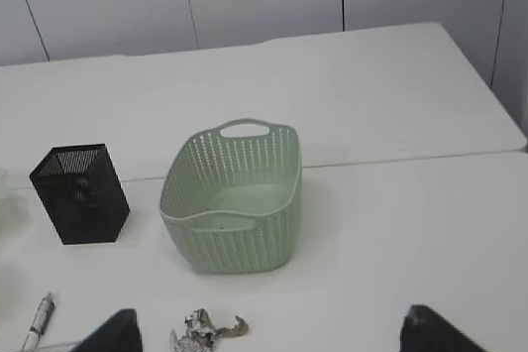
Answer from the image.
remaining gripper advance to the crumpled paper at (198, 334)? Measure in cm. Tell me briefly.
Roughly 28.8 centimeters.

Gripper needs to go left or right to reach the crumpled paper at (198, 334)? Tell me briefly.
Confirmed: left.

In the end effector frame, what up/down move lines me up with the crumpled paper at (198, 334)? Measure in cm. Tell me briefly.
Just 22.6 centimeters down.

